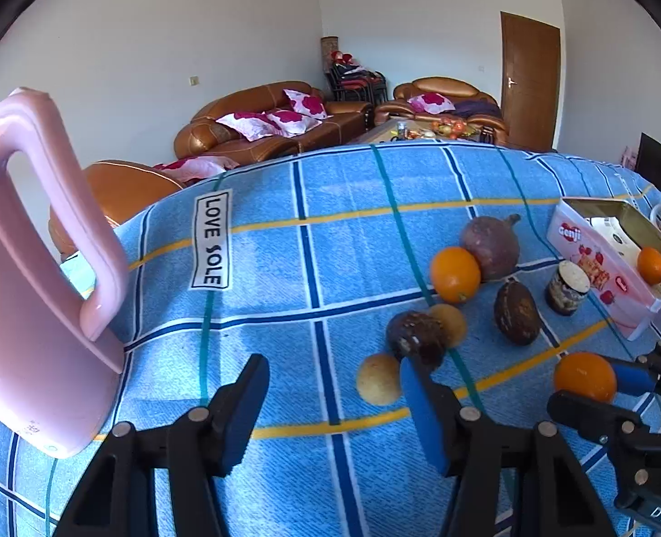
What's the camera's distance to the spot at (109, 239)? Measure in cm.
12.3
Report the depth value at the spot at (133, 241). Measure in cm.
22.1
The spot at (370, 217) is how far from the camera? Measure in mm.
225
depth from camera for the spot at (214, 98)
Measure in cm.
206.1
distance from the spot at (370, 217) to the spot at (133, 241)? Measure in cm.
22.5
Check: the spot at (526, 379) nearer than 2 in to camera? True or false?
false
